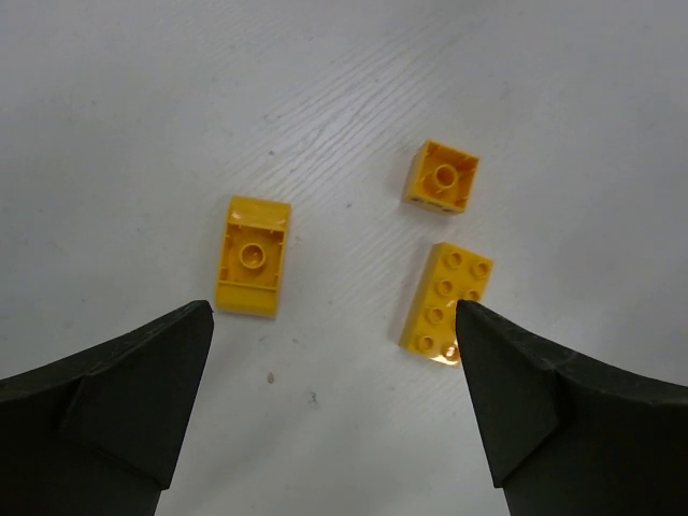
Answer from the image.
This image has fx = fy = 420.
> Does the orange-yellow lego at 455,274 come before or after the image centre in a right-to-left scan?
before
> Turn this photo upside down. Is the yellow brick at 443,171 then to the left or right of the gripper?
left
